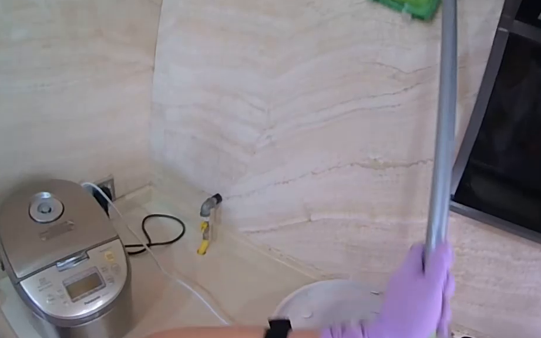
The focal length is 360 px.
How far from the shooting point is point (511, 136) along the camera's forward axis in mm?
1008

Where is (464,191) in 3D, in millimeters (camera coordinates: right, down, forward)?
(678, 86, 1141)

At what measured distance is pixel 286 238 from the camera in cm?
92.2

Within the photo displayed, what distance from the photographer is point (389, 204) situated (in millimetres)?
737

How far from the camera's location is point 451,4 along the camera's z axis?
1.291 feet

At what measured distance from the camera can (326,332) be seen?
0.29 meters

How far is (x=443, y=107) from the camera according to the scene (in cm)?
35.9

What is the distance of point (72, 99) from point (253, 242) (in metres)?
0.62

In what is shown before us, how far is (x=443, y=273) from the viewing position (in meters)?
0.29

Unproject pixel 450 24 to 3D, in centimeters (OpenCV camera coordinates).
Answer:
(21.8, -18.4, 38.5)

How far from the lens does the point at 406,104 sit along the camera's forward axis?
653 mm

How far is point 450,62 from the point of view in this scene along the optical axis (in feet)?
1.22

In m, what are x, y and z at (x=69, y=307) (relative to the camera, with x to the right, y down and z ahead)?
(-0.364, 0.235, 0.529)

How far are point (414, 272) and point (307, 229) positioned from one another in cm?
56.0
